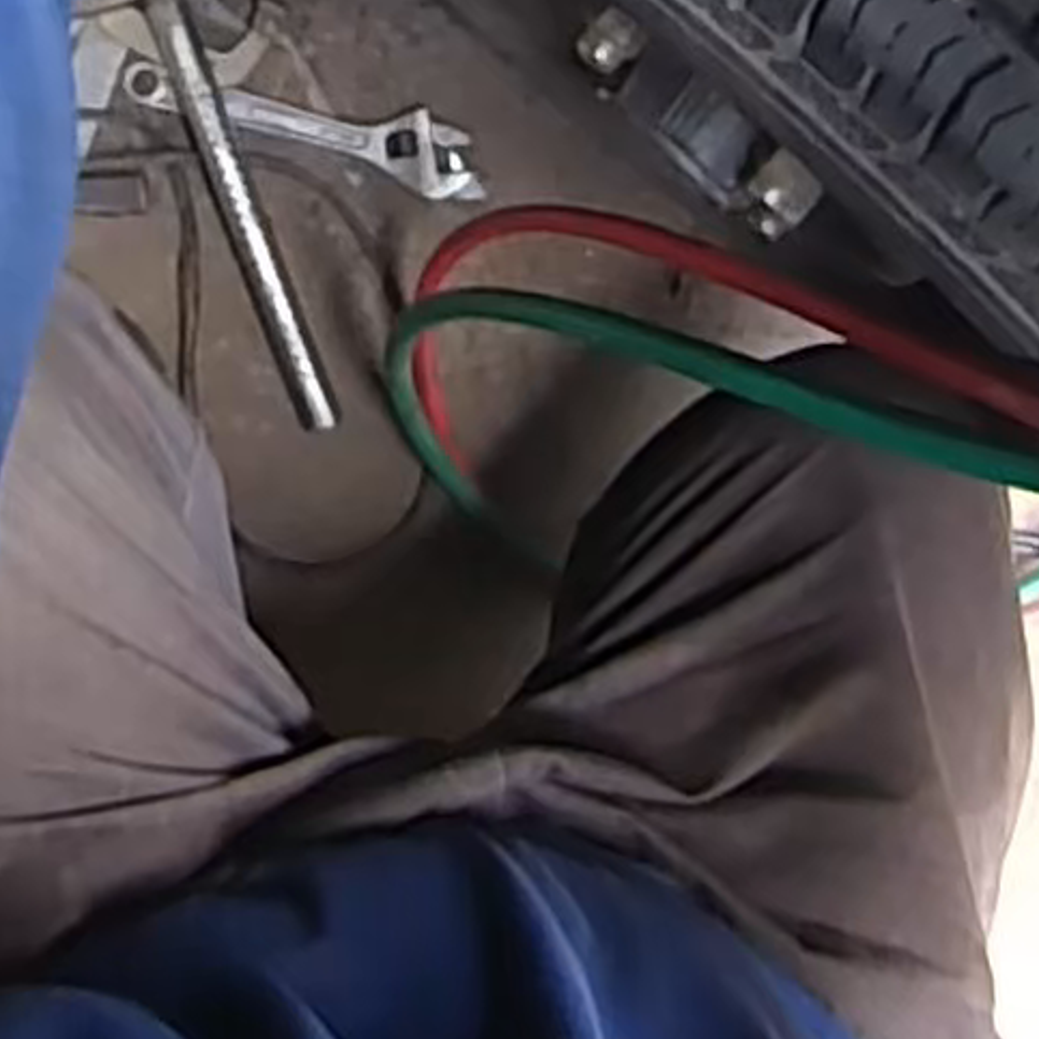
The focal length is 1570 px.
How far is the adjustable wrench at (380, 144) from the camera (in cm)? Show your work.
Edges: (124, 66), (483, 185)
Physical size across the view ≈ 21.8 cm
Apparent size = √((483 - 124)² + (185 - 66)²) = 378 px
Distance = focal length × physical size / apparent size = 1570 × 21.8 / 378 = 90.5 cm
